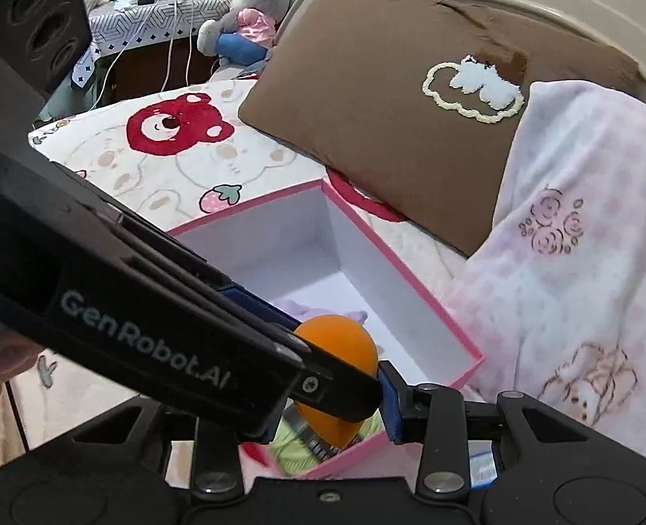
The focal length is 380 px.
The spot at [109, 432] and the open box seen at [408, 276]: which one is nearer to the camera? -> the spot at [109, 432]
Using depth, how far is the spot at [618, 139] from the open box seen at [408, 276]? (in m) -> 0.267 meters
Estimate how far the spot at [189, 78] lies from the spot at [420, 78] in the physical scene. (in m) -> 1.002 meters
Work out whether the spot at [256, 414] or the spot at [225, 89] is the more distant one. -> the spot at [225, 89]
Let me check the distance from the spot at [256, 414] to the spot at [225, 89]. (in m) -> 0.922 meters
How much further from the lens than the spot at [618, 139] is the spot at [189, 78]? (in m) -> 0.911 meters
